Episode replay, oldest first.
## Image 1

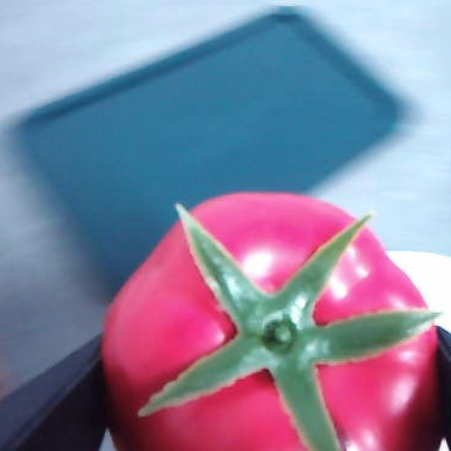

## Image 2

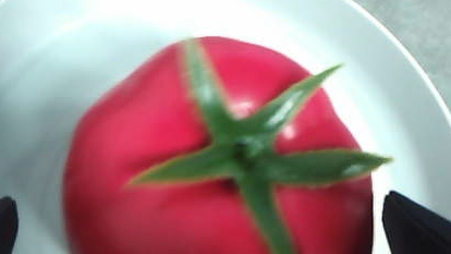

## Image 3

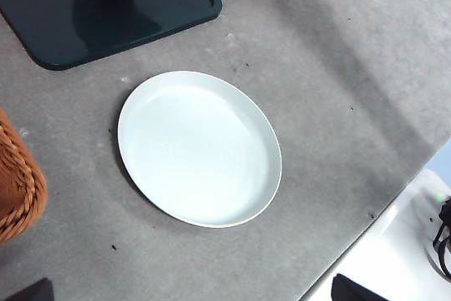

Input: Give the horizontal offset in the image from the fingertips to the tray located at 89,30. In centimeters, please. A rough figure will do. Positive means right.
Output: -12
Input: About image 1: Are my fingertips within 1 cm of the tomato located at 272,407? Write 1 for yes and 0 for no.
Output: 0
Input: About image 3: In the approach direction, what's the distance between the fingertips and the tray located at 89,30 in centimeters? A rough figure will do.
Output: 35
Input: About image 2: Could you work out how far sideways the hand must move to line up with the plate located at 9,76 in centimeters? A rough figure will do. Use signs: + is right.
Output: -6
